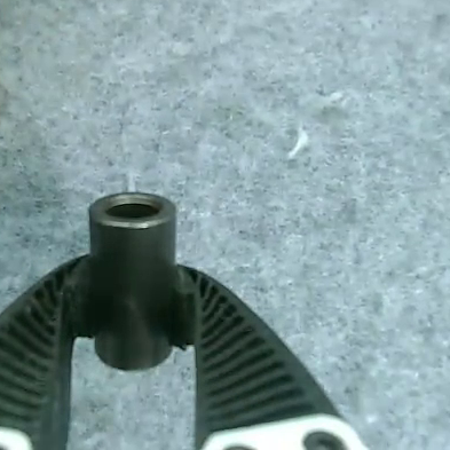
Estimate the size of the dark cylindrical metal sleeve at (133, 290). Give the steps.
Real span ~ 3.8 cm
Edges: (133, 194), (133, 369)
Span in the image = 369 - 194 = 175 px
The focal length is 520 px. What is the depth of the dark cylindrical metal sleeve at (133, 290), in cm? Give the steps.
Distance = focal length * real span / span in the image = 520 * 3.8 / 175 = 11.3 cm
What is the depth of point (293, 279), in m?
0.165
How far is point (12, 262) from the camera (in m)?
0.170
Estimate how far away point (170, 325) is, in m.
0.114
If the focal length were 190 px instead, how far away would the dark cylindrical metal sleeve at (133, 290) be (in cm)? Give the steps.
Distance = focal length * real span / span in the image = 190 * 3.8 / 175 = 4.1 cm
